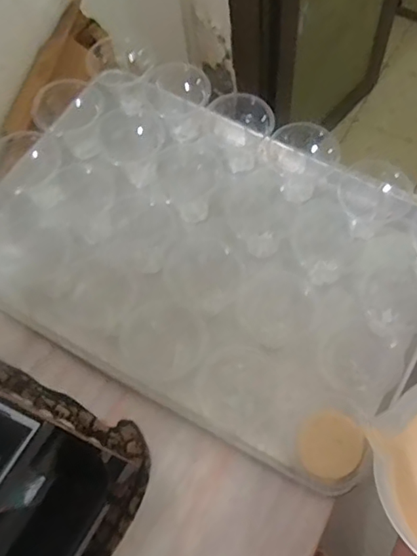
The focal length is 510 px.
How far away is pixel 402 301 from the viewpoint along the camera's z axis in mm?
651

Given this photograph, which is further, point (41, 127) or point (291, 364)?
point (41, 127)

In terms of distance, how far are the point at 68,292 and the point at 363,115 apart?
5.102ft

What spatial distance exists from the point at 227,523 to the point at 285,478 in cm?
8.2

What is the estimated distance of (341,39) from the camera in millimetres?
1581

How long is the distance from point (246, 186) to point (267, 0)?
61.2cm

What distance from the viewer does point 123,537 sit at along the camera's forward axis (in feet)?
1.803

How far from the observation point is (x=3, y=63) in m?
0.824

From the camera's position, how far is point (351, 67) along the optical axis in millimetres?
1736

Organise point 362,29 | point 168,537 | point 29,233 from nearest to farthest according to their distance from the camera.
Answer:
point 168,537 < point 29,233 < point 362,29

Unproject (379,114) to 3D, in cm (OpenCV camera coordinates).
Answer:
(63.4, -59.7, 188.7)

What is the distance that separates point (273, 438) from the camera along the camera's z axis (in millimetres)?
581

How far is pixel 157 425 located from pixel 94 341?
13.7cm

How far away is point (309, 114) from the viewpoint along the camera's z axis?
1.696 m

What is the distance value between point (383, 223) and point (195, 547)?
0.480 m

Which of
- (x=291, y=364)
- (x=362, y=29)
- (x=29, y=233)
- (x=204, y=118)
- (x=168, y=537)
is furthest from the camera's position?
(x=362, y=29)

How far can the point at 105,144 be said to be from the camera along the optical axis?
741 millimetres

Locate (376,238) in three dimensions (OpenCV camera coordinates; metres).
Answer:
(0.232, -0.053, 0.689)

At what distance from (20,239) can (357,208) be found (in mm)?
455

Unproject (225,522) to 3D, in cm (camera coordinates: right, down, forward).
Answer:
(1.9, 27.5, 54.3)

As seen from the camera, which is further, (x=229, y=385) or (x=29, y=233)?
(x=29, y=233)

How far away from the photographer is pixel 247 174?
0.749 meters

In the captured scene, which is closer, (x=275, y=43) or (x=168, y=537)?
(x=168, y=537)
